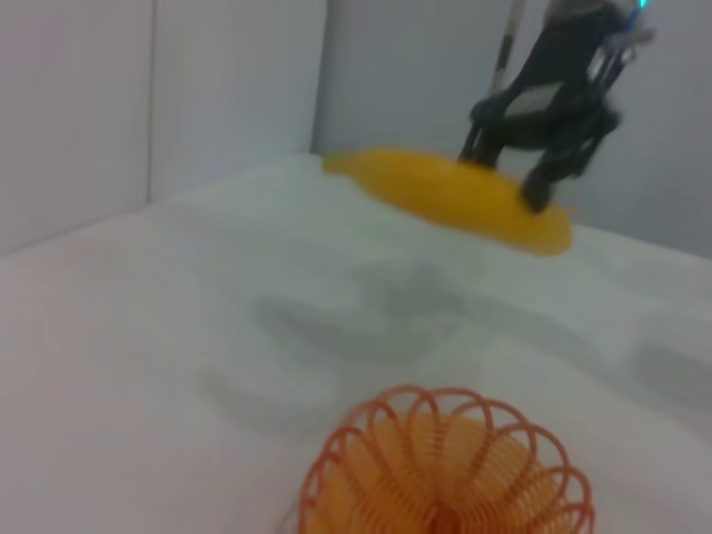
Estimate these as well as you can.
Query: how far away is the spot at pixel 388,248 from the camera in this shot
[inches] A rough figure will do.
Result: 27in.
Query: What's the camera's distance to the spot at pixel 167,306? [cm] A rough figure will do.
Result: 51cm.
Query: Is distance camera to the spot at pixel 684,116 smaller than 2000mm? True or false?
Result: True.
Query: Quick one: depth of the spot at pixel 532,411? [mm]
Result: 462mm.
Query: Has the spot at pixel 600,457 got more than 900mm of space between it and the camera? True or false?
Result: False.
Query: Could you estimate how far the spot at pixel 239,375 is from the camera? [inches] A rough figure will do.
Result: 18in.
